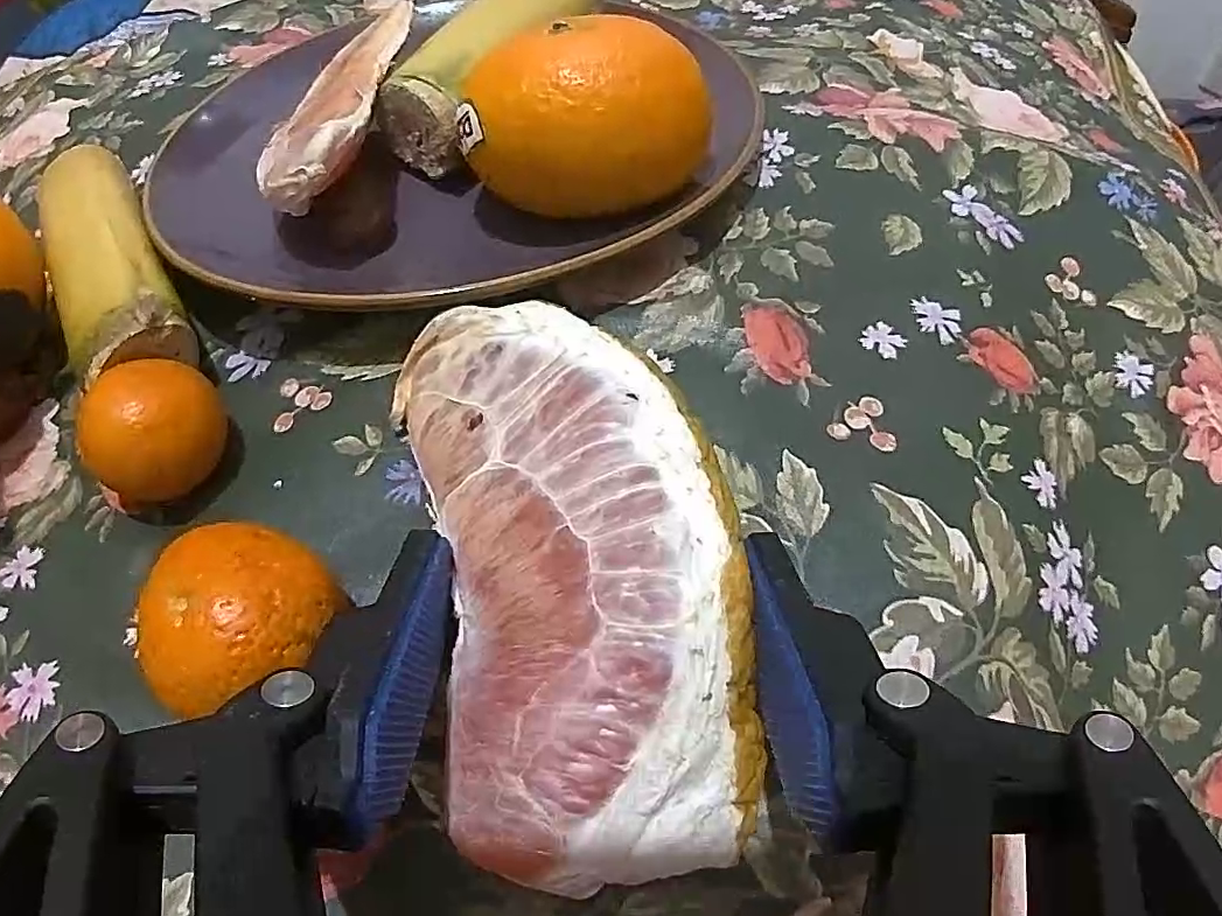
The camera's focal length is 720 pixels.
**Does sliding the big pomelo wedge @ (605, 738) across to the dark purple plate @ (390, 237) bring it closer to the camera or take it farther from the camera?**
Farther

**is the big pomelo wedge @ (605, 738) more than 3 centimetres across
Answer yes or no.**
Yes

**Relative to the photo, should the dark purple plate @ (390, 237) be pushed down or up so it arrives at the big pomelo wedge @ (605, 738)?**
Down

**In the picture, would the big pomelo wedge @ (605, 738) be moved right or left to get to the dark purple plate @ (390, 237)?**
Left

